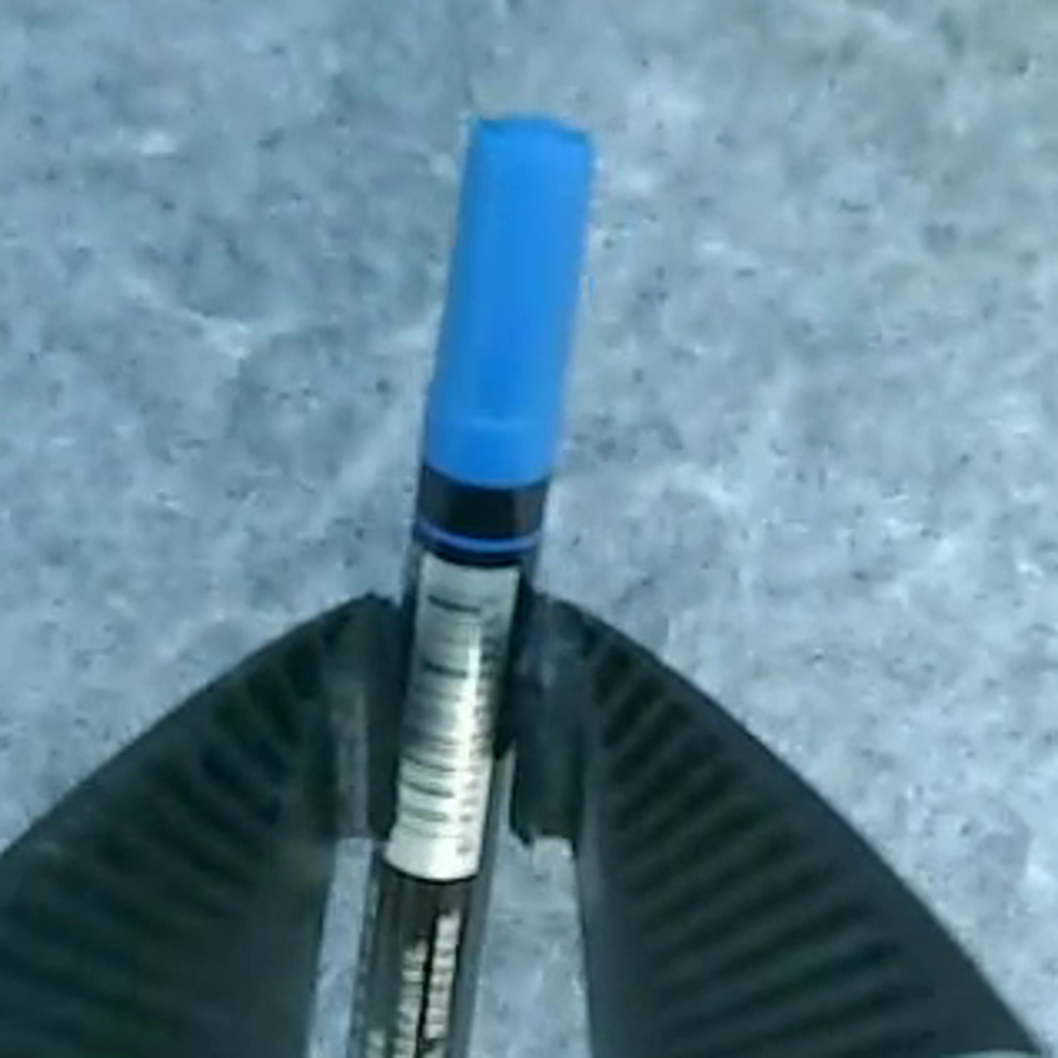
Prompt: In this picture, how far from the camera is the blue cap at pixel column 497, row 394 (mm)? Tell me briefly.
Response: About 115 mm.

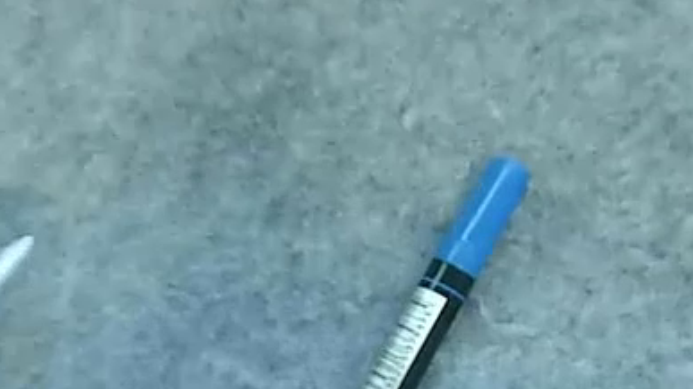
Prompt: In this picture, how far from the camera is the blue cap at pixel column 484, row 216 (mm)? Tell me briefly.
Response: About 171 mm.

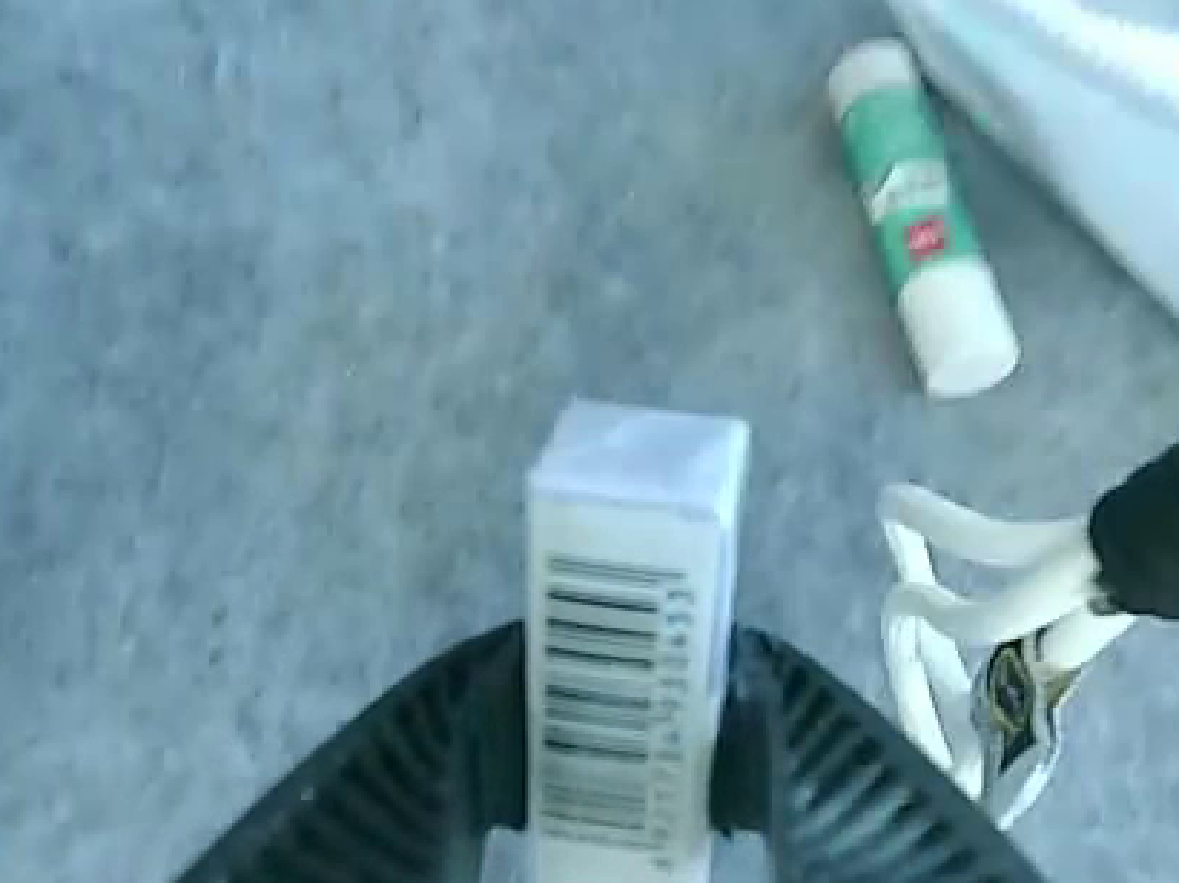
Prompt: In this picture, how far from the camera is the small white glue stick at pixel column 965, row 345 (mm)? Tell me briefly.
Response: About 277 mm.

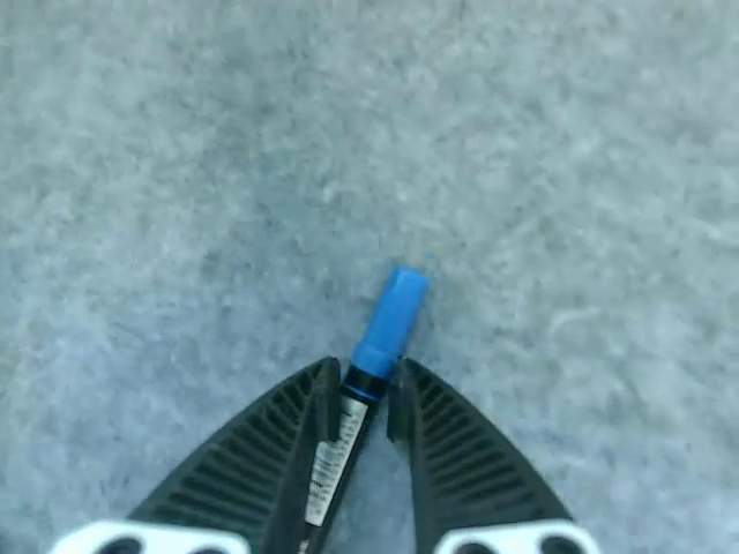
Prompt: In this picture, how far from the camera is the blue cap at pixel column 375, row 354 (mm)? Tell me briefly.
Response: About 133 mm.

